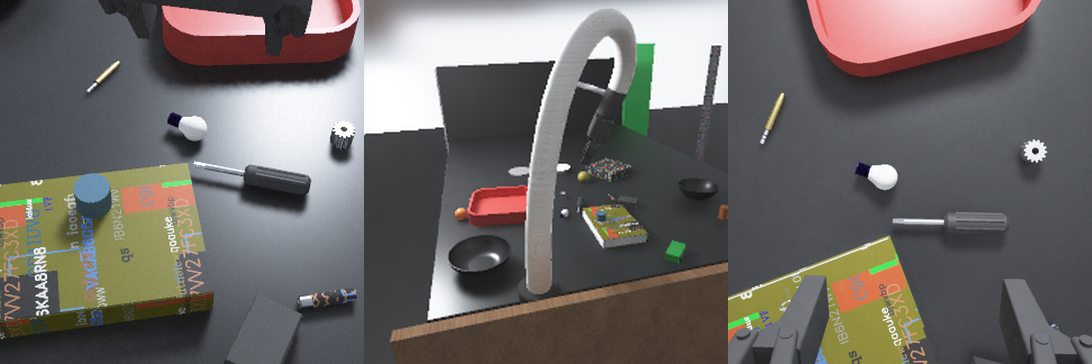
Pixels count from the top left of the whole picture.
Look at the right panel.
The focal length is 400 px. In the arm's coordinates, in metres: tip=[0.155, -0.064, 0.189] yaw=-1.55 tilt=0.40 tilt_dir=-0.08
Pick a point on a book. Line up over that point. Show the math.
Book: at (856, 311)
Spot straight below the gripper: (906, 244)
Gap right in the image ≈ -0.041 m
Gap up in the image ≈ -0.051 m
Image right, in the arm's axes = (cos(yaw), sin(yaw)) = (cos(-1.55), sin(-1.55)) = (0.021, -1.000)
Image up, in the arm's axes = (-sin(yaw), cos(yaw)) = (1.000, 0.021)
Move = gap right × image right + gap up × image up = -0.041 × (0.021, -1.000) + (-0.051) × (1.000, 0.021) = (-0.052, 0.040) m
New position = tip + move = (0.155, -0.064) + (-0.052, 0.040) = (0.103, -0.024) m
Distance to move = √((-0.052)² + 0.040²) = 0.066 m
Already lined up (within 0.02 m)? 0.066 ≥ 0.02, so no
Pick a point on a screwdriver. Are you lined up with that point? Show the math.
Screwdriver: at (965, 222)
Spot straight below the gripper: (906, 244)
Gap right in the image ≈ 0.050 m
Gap up in the image ≈ 0.022 m
Image right, in the arm's axes = (cos(yaw), sin(yaw)) = (cos(-1.55), sin(-1.55)) = (0.021, -1.000)
Image up, in the arm's axes = (-sin(yaw), cos(yaw)) = (1.000, 0.021)
Move = gap right × image right + gap up × image up = 0.050 × (0.021, -1.000) + 0.022 × (1.000, 0.021) = (0.023, -0.050) m
New position = tip + move = (0.155, -0.064) + (0.023, -0.050) = (0.178, -0.114) m
Distance to move = √(0.023² + (-0.050)²) = 0.055 m
Lined up (within 0.02 m)? 0.055 ≥ 0.02, so no
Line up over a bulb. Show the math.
Bulb: at (878, 174)
Spot straight below the gripper: (906, 244)
Gap right in the image ≈ -0.025 m
Gap up in the image ≈ 0.062 m
Image right, in the arm's axes = (cos(yaw), sin(yaw)) = (cos(-1.55), sin(-1.55)) = (0.021, -1.000)
Image up, in the arm's axes = (-sin(yaw), cos(yaw)) = (1.000, 0.021)
Move = gap right × image right + gap up × image up = -0.025 × (0.021, -1.000) + 0.062 × (1.000, 0.021) = (0.061, 0.026) m
New position = tip + move = (0.155, -0.064) + (0.061, 0.026) = (0.216, -0.038) m
Distance to move = √(0.061² + 0.026²) = 0.066 m
Already lined up (within 0.02 m)? 0.066 ≥ 0.02, so no
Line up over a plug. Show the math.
Plug: at (774, 116)
Spot straight below the gripper: (906, 244)
Gap right in the image ≈ -0.119 m
Gap up in the image ≈ 0.112 m
Image right, in the arm's axes = (cos(yaw), sin(yaw)) = (cos(-1.55), sin(-1.55)) = (0.021, -1.000)
Image up, in the arm's axes = (-sin(yaw), cos(yaw)) = (1.000, 0.021)
Move = gap right × image right + gap up × image up = -0.119 × (0.021, -1.000) + 0.112 × (1.000, 0.021) = (0.110, 0.121) m
New position = tip + move = (0.155, -0.064) + (0.110, 0.121) = (0.265, 0.057) m
Distance to move = √(0.110² + 0.121²) = 0.164 m
Already lined up (within 0.02 m)? 0.164 ≥ 0.02, so no
